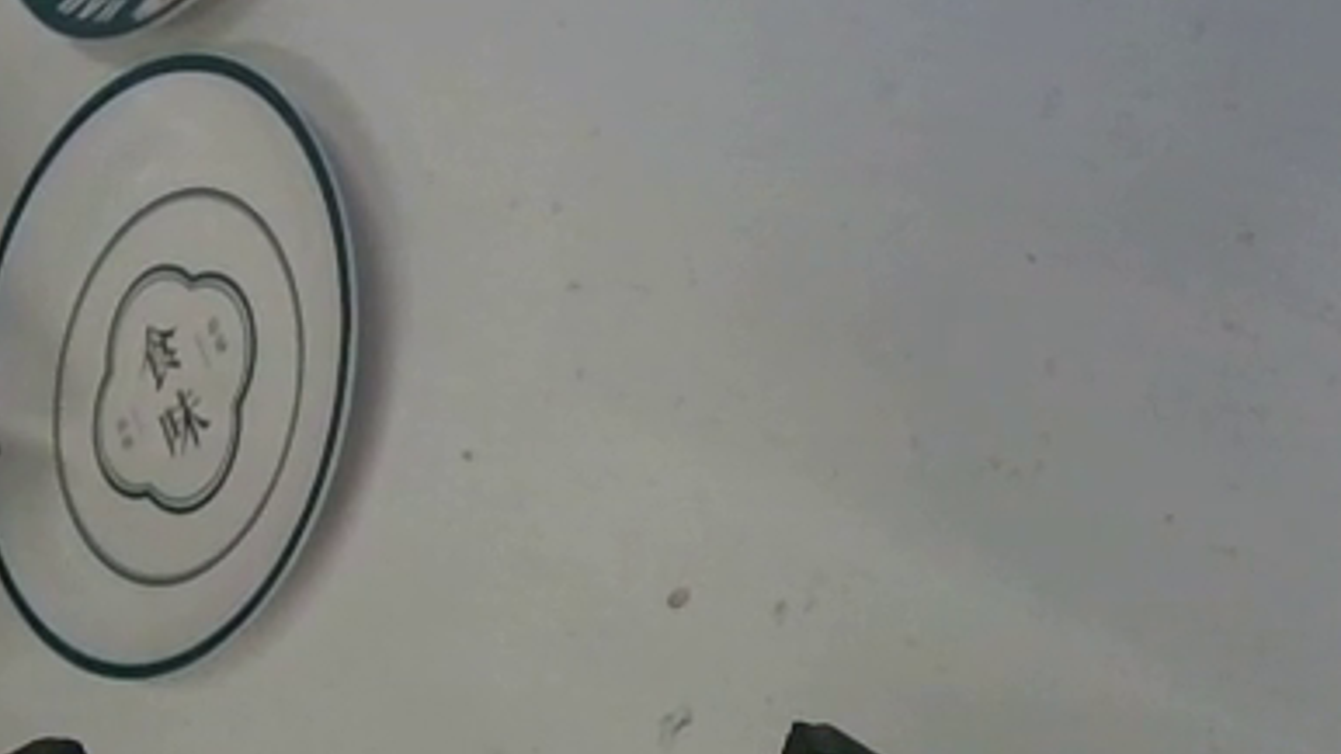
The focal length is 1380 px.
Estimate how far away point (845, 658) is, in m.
0.27
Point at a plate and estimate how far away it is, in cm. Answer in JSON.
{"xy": [165, 331], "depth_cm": 41.4}
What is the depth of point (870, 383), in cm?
27.2
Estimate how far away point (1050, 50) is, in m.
0.25
